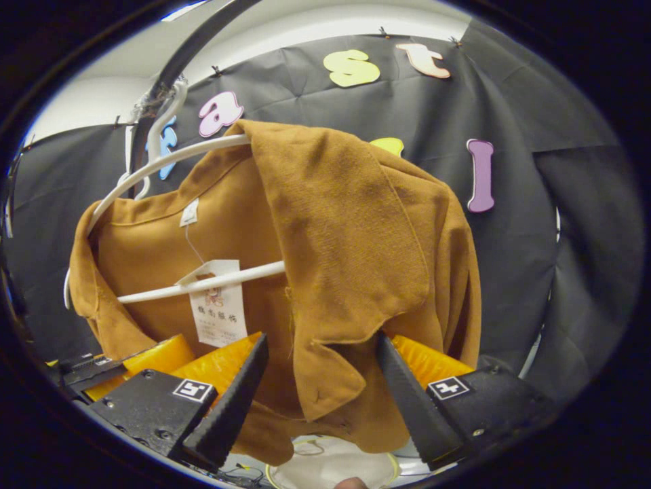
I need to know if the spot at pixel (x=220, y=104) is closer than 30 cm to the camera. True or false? false
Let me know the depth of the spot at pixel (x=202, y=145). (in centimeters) 10.6
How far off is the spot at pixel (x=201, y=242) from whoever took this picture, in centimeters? 12.8
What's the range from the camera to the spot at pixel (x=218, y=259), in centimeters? 13.0
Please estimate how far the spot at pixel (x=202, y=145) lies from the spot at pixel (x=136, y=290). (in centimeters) 14.7
